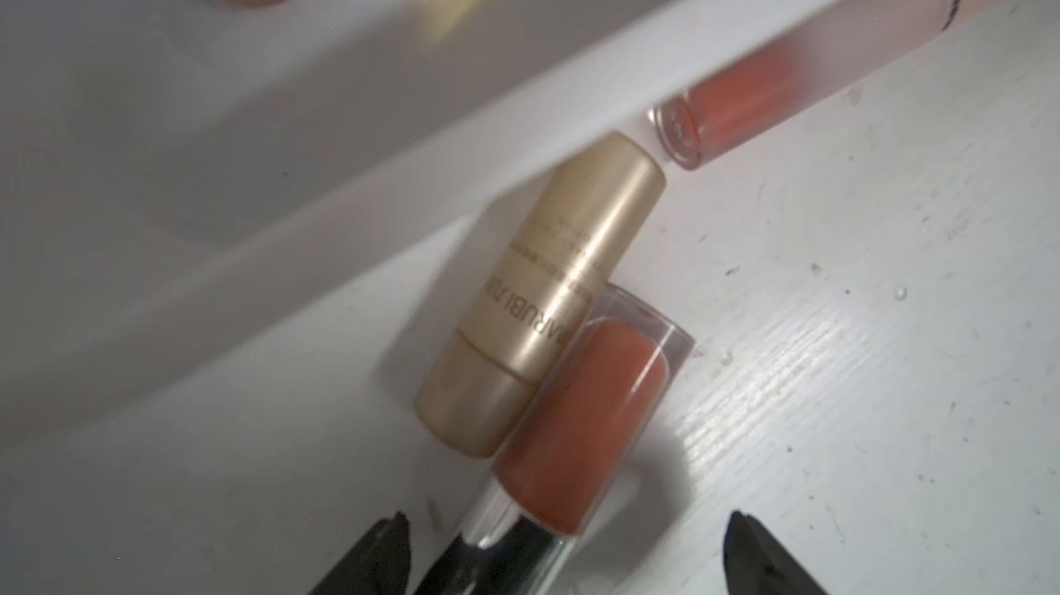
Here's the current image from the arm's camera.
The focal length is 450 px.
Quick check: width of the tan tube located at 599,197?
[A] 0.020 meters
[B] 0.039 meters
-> A
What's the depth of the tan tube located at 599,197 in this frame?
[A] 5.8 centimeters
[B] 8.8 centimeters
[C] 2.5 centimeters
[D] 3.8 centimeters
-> B
